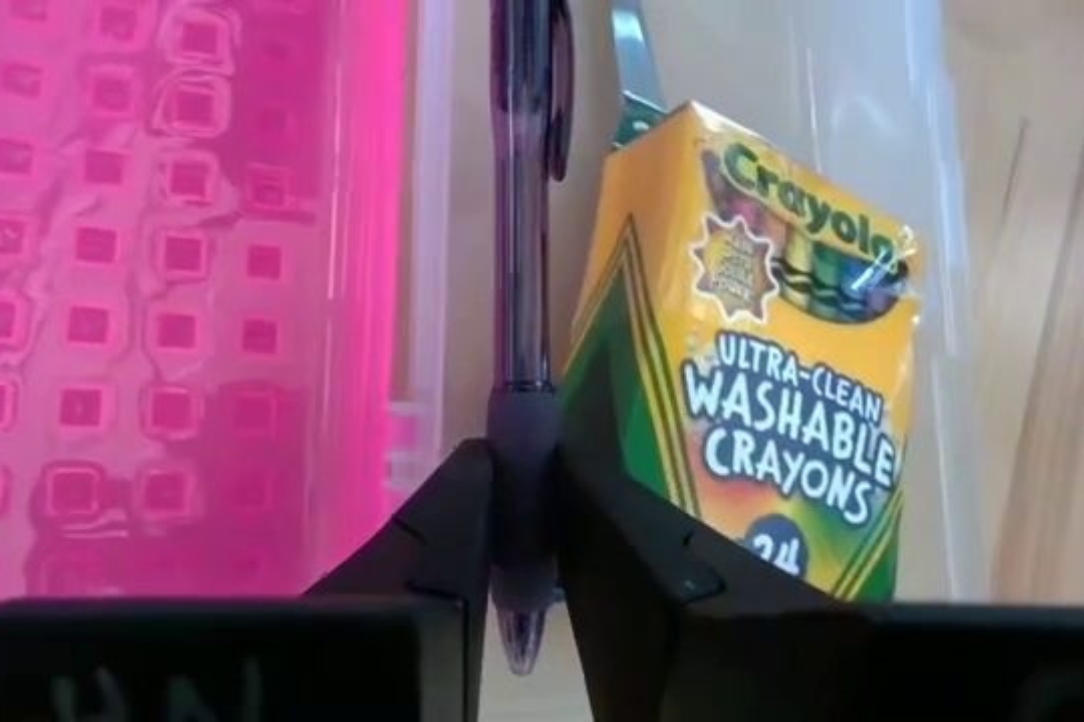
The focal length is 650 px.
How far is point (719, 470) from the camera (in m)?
0.12
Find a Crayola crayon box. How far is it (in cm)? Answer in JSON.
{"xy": [739, 364], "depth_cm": 12.3}
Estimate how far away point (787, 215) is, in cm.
13.4
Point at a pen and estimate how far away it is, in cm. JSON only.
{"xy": [528, 147], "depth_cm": 10.9}
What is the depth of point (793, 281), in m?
0.13
